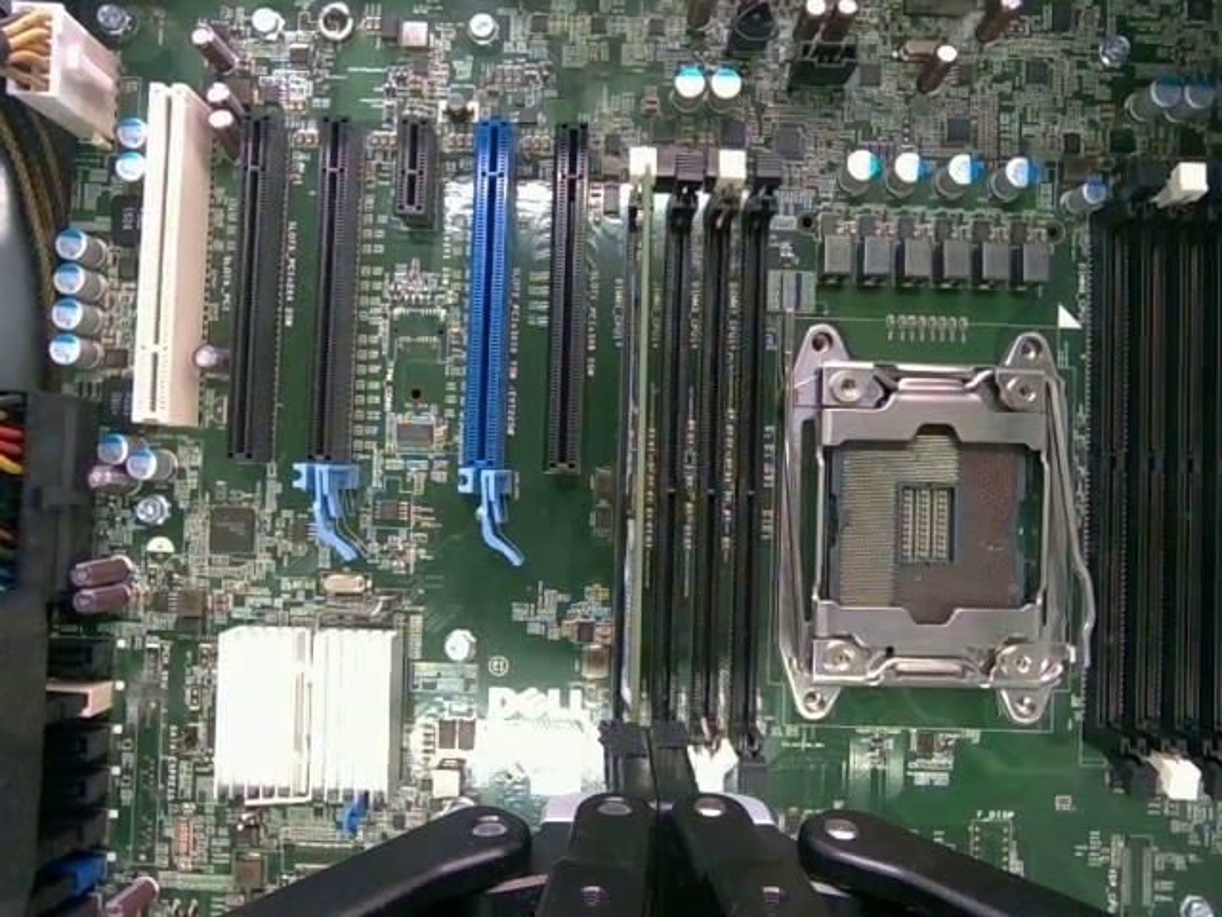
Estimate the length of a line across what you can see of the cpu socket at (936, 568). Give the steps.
Actual span ≈ 8.4 cm
Edge pixels: (934, 687), (940, 368)
Span in pixels = sqrt((940 - 934)^2 + (687 - 368)^2) = 319 px
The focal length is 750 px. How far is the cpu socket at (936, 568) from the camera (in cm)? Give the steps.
Depth = focal length * actual span / span in pixels = 750 * 8.4 / 319 = 19.7 cm
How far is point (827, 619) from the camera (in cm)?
19.5
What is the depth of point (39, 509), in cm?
18.0
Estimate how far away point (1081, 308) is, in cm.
20.3
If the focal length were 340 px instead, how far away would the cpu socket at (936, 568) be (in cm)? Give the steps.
Depth = focal length * actual span / span in pixels = 340 * 8.4 / 319 = 9.0 cm
